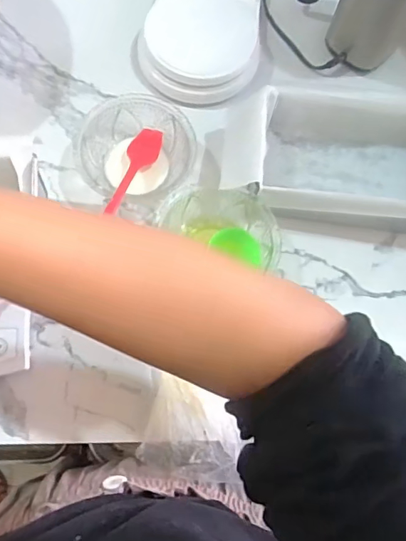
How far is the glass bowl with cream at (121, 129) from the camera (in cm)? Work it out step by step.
Edge pixels: (75, 149), (197, 149)
Physical span ~ 13.1 cm
Apparent span = 197 - 75 = 122 px
Focal length ~ 480 px
Distance = focal length * physical span / apparent span = 480 * 13.1 / 122 = 51.5 cm
